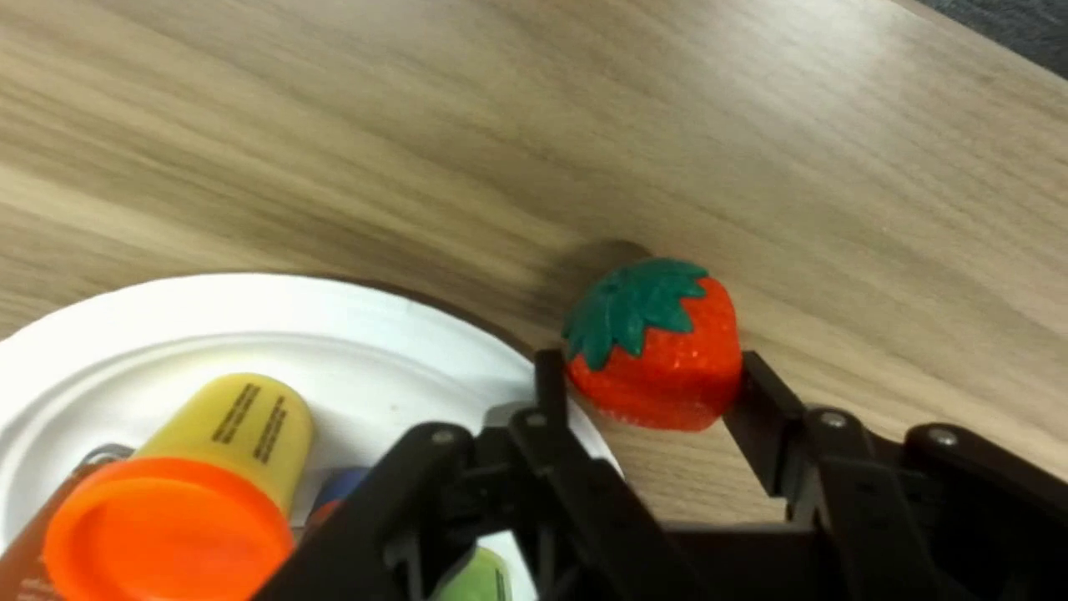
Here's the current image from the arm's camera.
Side to side, the width of the strawberry is about 4.2 cm.
The strawberry is at a depth of 14.3 cm.
